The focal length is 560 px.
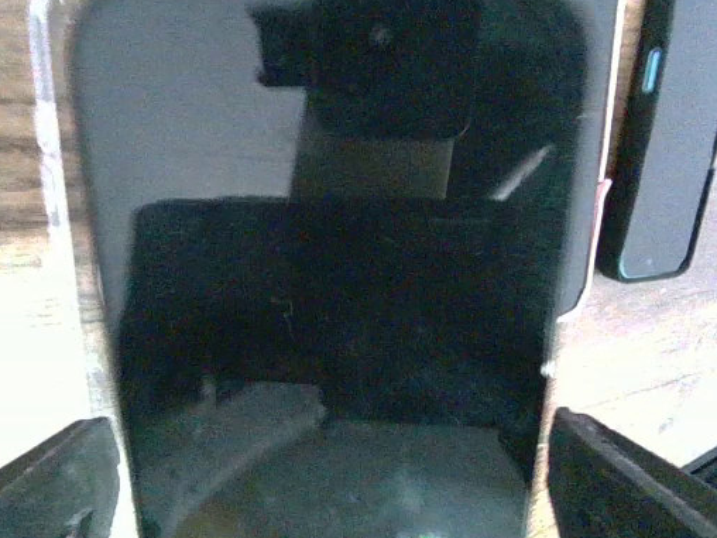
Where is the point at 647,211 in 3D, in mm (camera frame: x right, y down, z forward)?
(137, -28, 269)

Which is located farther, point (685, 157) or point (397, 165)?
point (685, 157)

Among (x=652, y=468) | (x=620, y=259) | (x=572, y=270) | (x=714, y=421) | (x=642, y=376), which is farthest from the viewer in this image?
(x=714, y=421)

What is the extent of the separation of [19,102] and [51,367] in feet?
0.221

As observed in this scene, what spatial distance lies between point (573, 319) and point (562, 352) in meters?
0.017

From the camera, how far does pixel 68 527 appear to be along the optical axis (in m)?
0.078

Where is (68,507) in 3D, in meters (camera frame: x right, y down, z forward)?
(-0.041, 0.034, 0.077)

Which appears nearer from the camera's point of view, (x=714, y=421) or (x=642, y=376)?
(x=642, y=376)

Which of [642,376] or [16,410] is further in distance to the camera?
[642,376]

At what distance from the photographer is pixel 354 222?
0.280ft

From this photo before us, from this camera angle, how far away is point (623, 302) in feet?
0.994

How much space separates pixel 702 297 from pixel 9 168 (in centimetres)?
38.2

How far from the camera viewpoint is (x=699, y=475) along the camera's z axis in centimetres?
43.5

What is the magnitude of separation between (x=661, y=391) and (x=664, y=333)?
0.143 ft

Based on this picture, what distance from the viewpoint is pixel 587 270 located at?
0.253 m

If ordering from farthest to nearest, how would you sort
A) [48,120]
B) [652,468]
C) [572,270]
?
[572,270]
[48,120]
[652,468]

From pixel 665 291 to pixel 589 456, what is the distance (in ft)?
0.933

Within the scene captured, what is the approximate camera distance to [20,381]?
138 mm

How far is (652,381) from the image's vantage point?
34.7 centimetres

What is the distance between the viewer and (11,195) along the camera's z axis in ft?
0.413

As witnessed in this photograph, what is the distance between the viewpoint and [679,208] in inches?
11.32

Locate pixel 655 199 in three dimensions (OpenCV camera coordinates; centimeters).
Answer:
(14.2, -3.3, 27.0)

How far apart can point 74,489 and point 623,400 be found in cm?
32.2
